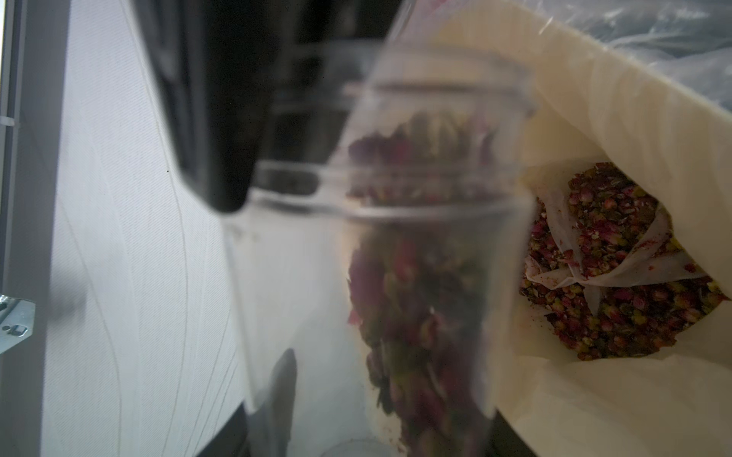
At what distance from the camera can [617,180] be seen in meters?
0.249

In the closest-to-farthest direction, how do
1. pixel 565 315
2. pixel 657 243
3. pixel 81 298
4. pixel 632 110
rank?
pixel 632 110 < pixel 657 243 < pixel 565 315 < pixel 81 298

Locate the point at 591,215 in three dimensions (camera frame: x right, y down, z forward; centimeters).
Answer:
(23.7, -0.5, 26.4)

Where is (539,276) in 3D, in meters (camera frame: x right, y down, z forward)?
(0.193, 0.057, 0.277)

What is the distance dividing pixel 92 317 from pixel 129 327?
0.040m

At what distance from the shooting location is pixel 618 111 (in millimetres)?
91

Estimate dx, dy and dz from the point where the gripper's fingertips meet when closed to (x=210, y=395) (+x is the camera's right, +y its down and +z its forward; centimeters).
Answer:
(-24.0, 20.9, 31.1)

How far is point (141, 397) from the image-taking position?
35.7 cm

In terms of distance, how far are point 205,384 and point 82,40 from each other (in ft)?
1.494

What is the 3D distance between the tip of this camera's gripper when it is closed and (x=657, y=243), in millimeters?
278

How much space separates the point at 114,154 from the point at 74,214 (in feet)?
0.264

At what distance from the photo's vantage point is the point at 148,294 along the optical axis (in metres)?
0.351

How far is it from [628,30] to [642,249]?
22.6cm

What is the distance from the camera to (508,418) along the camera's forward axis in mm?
111

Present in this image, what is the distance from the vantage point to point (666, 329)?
0.215 meters

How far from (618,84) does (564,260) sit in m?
0.241

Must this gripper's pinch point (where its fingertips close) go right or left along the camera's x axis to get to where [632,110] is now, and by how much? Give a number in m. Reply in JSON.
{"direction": "right", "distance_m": 0.091}

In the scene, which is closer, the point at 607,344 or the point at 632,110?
the point at 632,110

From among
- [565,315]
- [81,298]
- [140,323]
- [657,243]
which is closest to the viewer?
[657,243]

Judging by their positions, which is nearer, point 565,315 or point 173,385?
point 565,315

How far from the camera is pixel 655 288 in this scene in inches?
8.70

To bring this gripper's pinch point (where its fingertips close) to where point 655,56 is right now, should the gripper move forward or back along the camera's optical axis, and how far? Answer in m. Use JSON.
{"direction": "back", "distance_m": 0.020}

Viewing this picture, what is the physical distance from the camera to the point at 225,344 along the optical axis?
16.13 inches

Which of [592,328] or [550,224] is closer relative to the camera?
[592,328]

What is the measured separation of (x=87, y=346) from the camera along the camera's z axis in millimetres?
323

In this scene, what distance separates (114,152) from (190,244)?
0.138 metres

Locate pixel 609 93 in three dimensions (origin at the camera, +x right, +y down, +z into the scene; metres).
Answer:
(0.087, -0.042, 0.090)
